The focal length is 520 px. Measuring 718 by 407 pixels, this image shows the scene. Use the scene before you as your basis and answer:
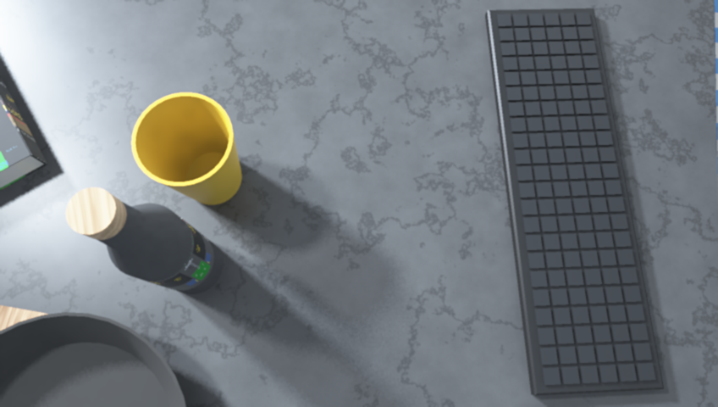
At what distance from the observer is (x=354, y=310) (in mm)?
536

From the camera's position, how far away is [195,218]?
55.6cm

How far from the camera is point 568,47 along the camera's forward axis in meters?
0.605

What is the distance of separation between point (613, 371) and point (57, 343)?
0.548 m

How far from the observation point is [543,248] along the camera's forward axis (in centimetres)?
54.5

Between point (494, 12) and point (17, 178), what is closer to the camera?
point (17, 178)

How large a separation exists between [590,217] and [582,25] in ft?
0.772

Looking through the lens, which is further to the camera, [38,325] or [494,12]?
[494,12]

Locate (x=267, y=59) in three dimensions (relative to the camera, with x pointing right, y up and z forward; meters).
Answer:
(-0.108, 0.168, 0.608)

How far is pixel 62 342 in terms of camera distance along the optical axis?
51.0 centimetres

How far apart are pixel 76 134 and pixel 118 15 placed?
0.507 ft

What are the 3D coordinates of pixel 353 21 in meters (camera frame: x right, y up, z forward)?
(-0.007, 0.219, 0.625)

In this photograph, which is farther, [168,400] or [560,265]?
[560,265]

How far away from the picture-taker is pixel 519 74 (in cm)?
59.8

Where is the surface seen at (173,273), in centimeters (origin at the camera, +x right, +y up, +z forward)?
(-15.1, -5.7, 42.3)

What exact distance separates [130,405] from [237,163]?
256 millimetres

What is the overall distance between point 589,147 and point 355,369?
348 mm

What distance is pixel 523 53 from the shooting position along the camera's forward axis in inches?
23.67

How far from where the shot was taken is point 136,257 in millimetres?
377

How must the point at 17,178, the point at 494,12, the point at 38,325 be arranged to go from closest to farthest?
the point at 38,325, the point at 17,178, the point at 494,12

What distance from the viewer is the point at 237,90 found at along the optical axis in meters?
0.597

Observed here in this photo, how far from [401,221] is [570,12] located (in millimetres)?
328

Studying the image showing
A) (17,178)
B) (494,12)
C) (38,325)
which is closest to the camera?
(38,325)
